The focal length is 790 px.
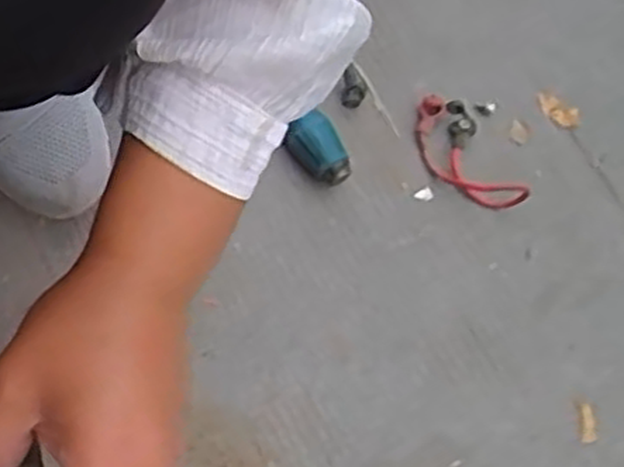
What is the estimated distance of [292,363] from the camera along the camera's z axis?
56.9 cm

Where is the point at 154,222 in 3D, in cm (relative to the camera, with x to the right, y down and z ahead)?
(-6.1, -0.4, 29.8)

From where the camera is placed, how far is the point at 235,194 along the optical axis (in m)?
0.319

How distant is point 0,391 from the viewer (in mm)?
287

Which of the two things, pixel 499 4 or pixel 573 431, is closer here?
pixel 573 431

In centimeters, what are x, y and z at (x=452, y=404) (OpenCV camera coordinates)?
(9.2, 12.0, 58.7)

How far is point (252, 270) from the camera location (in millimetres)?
585

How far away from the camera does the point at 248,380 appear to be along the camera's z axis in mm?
554

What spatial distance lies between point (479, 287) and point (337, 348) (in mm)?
117

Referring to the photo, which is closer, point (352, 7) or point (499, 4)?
point (352, 7)

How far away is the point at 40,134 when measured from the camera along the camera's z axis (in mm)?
530

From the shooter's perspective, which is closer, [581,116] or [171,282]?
[171,282]

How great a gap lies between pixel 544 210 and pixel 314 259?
0.667ft

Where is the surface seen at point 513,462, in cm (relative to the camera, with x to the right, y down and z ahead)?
(13.0, 15.7, 58.4)

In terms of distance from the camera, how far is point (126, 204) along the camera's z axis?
30.2 cm

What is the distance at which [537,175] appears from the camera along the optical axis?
68.6cm

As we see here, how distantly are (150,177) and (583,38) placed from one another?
0.614m

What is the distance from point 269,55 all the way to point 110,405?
14.0 cm

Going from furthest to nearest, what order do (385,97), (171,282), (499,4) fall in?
(499,4) → (385,97) → (171,282)

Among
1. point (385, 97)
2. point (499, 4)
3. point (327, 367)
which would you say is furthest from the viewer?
point (499, 4)

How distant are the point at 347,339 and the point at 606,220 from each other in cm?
25.2

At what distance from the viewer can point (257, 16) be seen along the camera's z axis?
0.303m

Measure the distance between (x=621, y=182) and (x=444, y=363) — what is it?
0.823 ft
